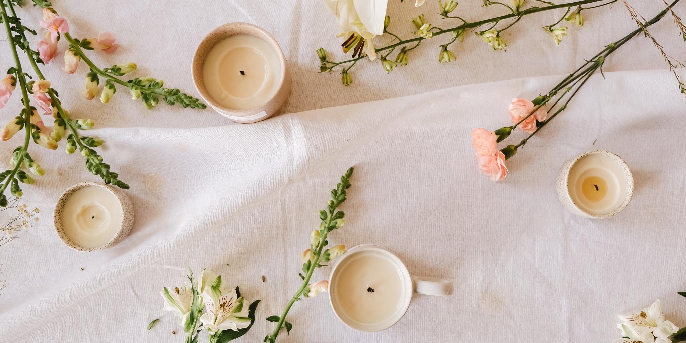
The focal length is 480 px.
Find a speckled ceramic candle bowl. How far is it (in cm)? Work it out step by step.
Pixel: (250, 112)
Opposite edges: (209, 33), (274, 115)
Apparent span = sqrt((274 - 209)**2 + (115 - 33)**2) = 105 px
Physical span ~ 9.4 cm
Depth = focal length * physical span / apparent span = 480 * 9.4 / 105 = 43.0 cm
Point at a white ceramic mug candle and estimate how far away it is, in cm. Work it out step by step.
Pixel: (375, 288)
Opposite edges: (329, 288), (452, 287)
Apparent span = sqrt((452 - 329)**2 + (288 - 287)**2) = 123 px
Physical span ~ 11.7 cm
Depth = focal length * physical span / apparent span = 480 * 11.7 / 123 = 45.7 cm
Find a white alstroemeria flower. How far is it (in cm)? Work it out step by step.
Pixel: (651, 321)
Opposite edges: (617, 316), (678, 328)
Apparent span = sqrt((678 - 617)**2 + (328 - 316)**2) = 62 px
Physical span ~ 5.9 cm
Depth = focal length * physical span / apparent span = 480 * 5.9 / 62 = 45.7 cm
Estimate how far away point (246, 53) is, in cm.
44.6
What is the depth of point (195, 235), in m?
0.460
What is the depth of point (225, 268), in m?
0.476
